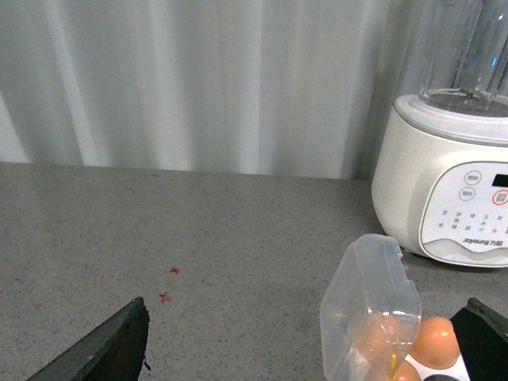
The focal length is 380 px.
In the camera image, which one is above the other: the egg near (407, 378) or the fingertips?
The fingertips appear above the egg near (407, 378) in the camera image.
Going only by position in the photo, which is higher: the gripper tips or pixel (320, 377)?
In the photo, the gripper tips appear higher than pixel (320, 377).
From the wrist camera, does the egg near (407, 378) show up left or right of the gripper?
That's right.
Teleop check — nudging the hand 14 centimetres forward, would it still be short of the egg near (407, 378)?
Nope
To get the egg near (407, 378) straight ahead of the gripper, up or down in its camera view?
Nudge it down.
